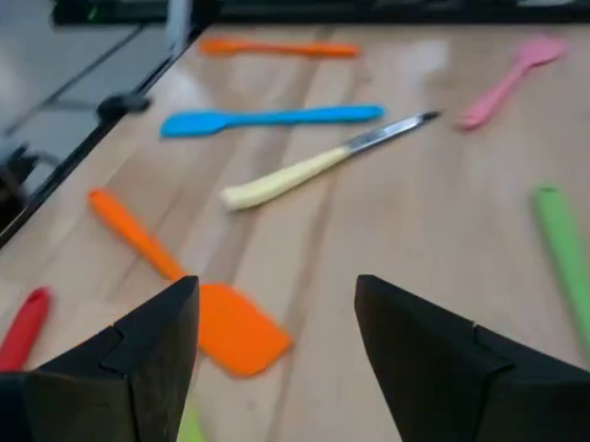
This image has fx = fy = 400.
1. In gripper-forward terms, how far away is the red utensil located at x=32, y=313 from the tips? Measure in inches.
Looks like 4.3 in.
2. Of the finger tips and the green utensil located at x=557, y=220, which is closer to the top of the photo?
The green utensil located at x=557, y=220 is closer to the top edge than the finger tips.
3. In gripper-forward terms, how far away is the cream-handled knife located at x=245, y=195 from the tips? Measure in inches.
Looks like 7.1 in.
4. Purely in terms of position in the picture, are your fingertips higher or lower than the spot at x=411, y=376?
In the picture, the fingertips appear higher than the spot at x=411, y=376.
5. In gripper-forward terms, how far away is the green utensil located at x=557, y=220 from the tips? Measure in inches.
Looks like 5.3 in.
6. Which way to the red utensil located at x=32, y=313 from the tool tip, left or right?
I'm going with left.
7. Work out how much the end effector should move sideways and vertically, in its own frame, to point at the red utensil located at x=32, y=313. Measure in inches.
To line the gripper up with the red utensil located at x=32, y=313 in its own frame, it should move 5.4 in to the left and 3.2 in down.
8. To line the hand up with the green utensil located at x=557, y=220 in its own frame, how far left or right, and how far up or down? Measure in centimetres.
In the gripper's own frame, pointing the fingers straight at the green utensil located at x=557, y=220 calls for a shift of 18.8 cm to the right and 3.0 cm down.
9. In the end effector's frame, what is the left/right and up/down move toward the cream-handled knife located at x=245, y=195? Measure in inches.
Go 0.3 in to the left and 1.1 in down.
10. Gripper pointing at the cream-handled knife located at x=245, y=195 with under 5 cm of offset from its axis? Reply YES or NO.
YES.
